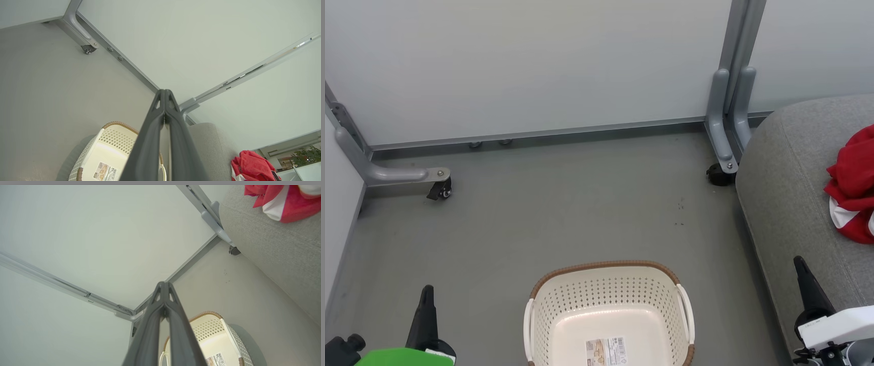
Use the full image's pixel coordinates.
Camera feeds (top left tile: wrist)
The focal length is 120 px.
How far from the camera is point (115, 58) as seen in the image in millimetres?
837

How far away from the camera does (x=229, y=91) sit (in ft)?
2.909

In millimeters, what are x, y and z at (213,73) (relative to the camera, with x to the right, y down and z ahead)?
(350, -94, 817)

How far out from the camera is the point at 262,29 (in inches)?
24.61

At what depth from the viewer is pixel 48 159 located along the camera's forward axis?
0.359 meters

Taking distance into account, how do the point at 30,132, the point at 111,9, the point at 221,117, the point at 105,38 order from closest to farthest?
1. the point at 30,132
2. the point at 111,9
3. the point at 105,38
4. the point at 221,117

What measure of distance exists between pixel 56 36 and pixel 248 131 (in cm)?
157.4

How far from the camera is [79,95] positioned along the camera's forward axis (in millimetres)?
535

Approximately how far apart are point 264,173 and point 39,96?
0.886 m

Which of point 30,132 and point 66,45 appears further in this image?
point 66,45

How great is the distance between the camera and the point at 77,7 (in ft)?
1.841

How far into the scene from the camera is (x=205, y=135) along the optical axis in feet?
2.230

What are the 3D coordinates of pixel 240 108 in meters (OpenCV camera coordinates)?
(0.637, 0.174, 0.969)

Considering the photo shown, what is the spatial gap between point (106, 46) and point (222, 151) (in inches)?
35.68

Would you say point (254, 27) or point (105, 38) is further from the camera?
point (105, 38)

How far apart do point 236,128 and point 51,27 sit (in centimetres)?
149.9

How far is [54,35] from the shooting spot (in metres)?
0.583

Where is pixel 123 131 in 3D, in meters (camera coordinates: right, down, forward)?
(-0.140, 0.169, 0.467)

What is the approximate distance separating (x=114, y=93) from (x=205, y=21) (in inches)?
24.73

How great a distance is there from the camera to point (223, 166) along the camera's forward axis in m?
0.528

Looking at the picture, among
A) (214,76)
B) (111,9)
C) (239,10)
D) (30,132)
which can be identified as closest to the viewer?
(30,132)

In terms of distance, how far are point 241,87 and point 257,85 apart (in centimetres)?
10.2
